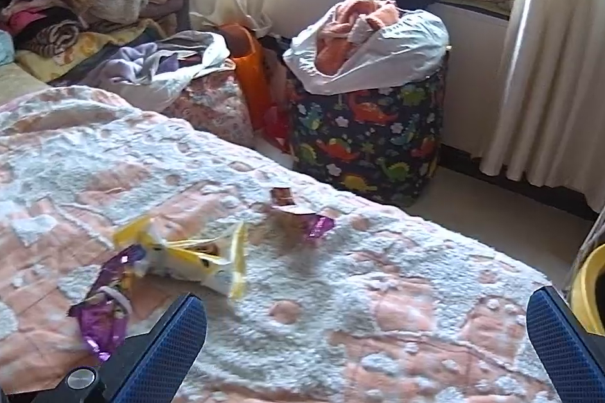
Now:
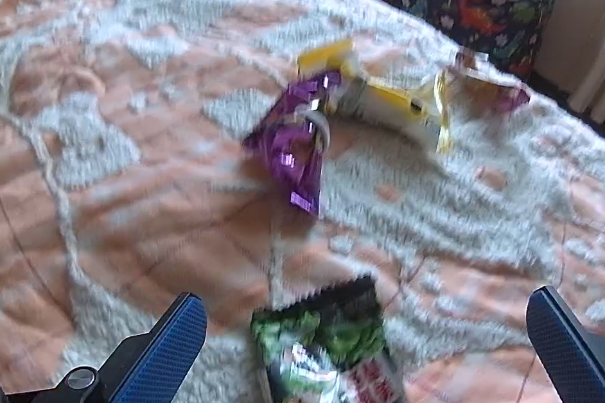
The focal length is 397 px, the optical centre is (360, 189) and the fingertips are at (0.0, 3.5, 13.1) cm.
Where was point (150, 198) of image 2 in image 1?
[21, 358]
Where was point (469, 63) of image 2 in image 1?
[285, 197]
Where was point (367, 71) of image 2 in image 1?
[173, 234]
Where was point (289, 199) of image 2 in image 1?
[99, 357]
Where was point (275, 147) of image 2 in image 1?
[84, 321]
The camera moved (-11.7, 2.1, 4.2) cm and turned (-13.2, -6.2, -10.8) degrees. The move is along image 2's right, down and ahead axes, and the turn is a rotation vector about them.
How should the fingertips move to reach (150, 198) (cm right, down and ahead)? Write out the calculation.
In image 1: (21, 358)
Lens distortion: too large to triangulate
Estimated depth ≈ 16.9 cm
Right of the camera ≈ -10.0 cm
Down from the camera ≈ 0.4 cm
From the fingertips = (right, down, depth) − fingertips = (-10.0, 0.4, 16.9) − (0.0, 3.5, 13.1) = (-10.0, -3.1, 3.8) cm
Between the fingers? no
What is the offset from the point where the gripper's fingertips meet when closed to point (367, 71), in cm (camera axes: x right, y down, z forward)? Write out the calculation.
In image 1: (173, 234)
Lens distortion: too large to triangulate
Estimated depth ≈ 28.2 cm
Right of the camera ≈ 0.5 cm
Down from the camera ≈ -8.7 cm
From the fingertips = (right, down, depth) − fingertips = (0.5, -8.7, 28.2) − (0.0, 3.5, 13.1) = (0.5, -12.2, 15.1) cm
Between the fingers? no
